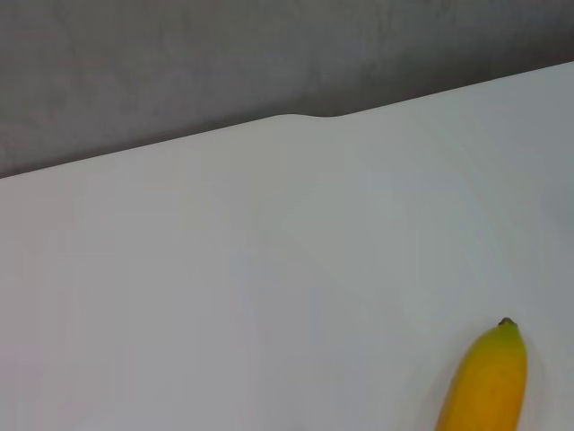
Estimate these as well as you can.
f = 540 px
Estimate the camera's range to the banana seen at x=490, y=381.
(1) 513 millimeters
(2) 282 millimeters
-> (2) 282 millimeters
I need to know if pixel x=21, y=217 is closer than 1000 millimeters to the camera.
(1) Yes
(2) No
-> (1) Yes
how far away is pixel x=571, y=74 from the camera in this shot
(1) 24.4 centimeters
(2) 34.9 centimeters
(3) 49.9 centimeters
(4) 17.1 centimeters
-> (3) 49.9 centimeters
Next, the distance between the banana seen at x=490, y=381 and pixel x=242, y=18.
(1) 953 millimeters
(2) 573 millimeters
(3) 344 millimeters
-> (3) 344 millimeters
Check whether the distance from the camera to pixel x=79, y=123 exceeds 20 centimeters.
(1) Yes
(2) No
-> (1) Yes
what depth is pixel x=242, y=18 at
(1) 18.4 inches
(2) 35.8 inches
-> (1) 18.4 inches
